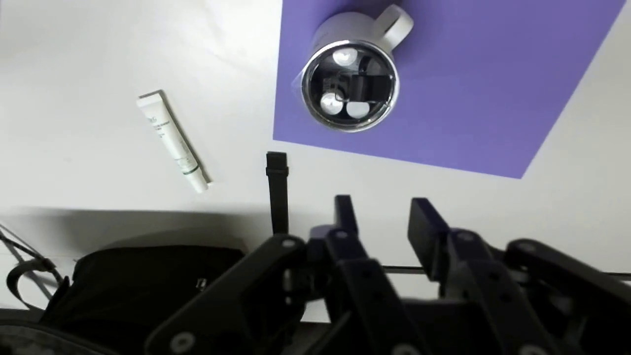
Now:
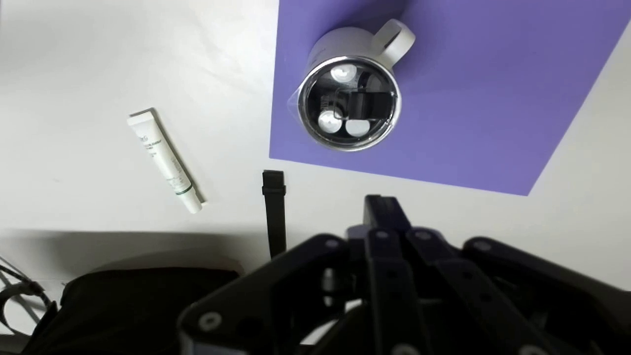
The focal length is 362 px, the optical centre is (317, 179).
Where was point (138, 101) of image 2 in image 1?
[147, 83]
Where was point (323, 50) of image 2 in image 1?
[326, 34]
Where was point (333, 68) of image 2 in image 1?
[335, 52]
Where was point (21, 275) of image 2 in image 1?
[34, 252]
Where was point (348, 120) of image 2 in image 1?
[349, 102]
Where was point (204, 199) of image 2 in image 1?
[210, 179]
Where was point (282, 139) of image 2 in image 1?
[285, 121]
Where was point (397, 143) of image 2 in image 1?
[396, 126]
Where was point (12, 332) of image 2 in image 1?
[26, 307]
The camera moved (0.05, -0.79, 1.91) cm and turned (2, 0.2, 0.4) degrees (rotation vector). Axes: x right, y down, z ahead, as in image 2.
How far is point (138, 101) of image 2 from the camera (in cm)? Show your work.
In image 1: (147, 83)
Lens distortion: small
With the camera's turn undone = (147, 83) rotated by (-2, -0.2, -0.4) degrees = (146, 97)
Shift in x = 146 - 138 = 8 px, too small to triangulate
Estimated depth ~ 41.5 cm
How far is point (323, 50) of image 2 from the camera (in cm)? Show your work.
In image 1: (326, 34)
Lens distortion: small
With the camera's turn undone = (326, 34) rotated by (-2, -0.2, -0.4) degrees = (324, 48)
Shift in y = 48 - 50 = -2 px, too small to triangulate
Estimated depth ~ 30.7 cm
